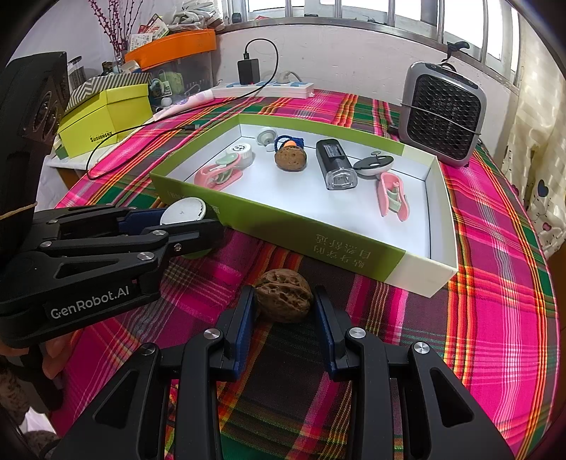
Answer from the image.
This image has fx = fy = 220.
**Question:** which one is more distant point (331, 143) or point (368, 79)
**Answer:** Point (368, 79).

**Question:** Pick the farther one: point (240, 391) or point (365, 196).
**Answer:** Point (365, 196).

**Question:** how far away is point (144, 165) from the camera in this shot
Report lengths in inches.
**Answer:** 9.8 inches.

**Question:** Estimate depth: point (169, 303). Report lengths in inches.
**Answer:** 5.0 inches.

